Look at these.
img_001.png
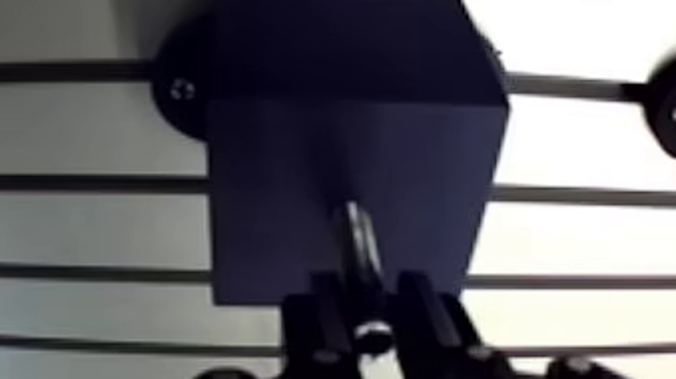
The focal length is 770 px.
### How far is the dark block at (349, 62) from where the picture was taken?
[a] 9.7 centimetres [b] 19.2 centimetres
b

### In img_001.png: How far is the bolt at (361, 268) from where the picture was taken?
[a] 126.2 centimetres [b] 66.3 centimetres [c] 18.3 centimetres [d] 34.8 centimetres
c

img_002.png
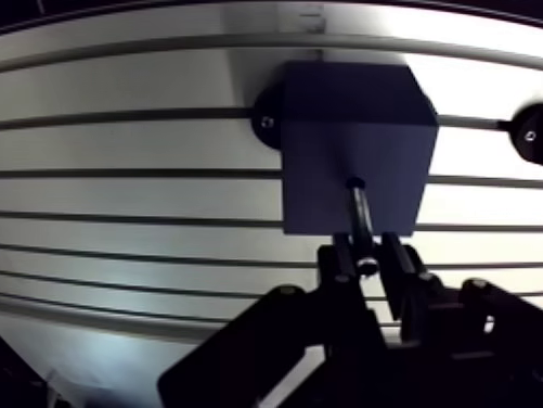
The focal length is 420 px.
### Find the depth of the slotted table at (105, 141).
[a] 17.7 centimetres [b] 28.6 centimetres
b

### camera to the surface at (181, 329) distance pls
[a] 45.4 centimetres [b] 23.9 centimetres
a

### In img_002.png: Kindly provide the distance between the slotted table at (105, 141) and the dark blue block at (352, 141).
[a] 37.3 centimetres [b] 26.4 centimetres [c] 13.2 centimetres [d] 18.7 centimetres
d

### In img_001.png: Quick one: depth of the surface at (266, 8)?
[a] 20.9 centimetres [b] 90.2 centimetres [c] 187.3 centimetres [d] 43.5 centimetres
a

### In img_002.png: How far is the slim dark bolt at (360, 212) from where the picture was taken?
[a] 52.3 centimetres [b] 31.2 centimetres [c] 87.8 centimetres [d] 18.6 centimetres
d

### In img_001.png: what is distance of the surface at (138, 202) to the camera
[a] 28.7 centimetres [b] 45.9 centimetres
a

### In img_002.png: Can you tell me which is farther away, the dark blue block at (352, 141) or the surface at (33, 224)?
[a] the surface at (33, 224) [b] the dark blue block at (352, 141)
a

